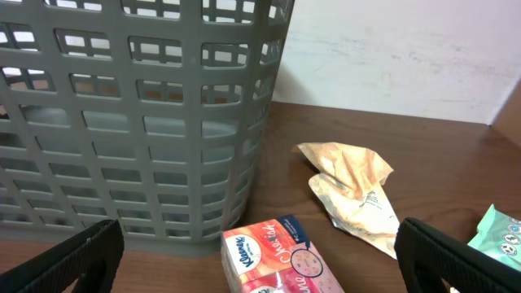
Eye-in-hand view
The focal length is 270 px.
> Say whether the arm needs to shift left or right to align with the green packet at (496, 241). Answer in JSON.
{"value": "right"}
